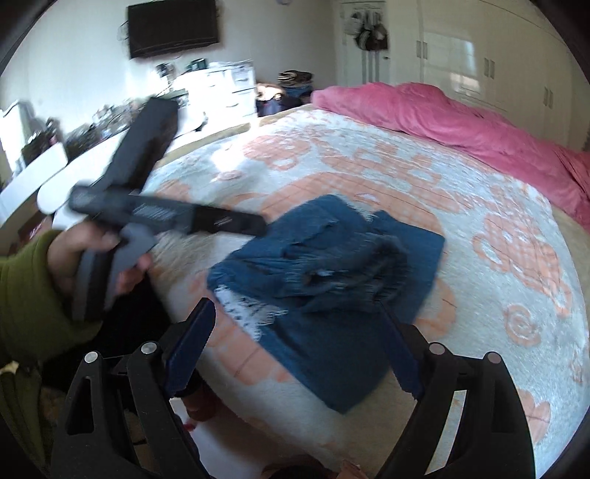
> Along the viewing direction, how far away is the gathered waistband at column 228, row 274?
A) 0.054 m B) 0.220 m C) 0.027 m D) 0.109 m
B)
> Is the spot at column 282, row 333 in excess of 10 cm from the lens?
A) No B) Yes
B)
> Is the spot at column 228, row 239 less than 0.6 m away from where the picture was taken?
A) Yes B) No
A)
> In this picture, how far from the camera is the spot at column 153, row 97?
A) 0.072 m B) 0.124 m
B)
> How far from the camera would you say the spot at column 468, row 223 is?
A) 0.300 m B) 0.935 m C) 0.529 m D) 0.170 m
A)
